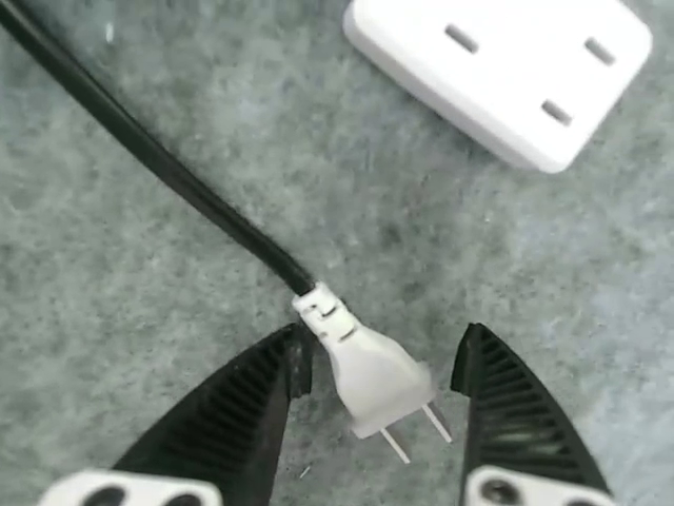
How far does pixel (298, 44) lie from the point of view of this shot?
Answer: 9.5 cm.
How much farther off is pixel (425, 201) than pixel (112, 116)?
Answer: 2.7 cm.
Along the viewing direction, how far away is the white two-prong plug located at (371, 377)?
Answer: 12.0 cm.
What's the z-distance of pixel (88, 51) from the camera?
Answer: 8.7 cm.
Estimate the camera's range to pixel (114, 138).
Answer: 9.4 cm.
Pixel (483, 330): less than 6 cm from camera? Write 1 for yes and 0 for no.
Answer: 0
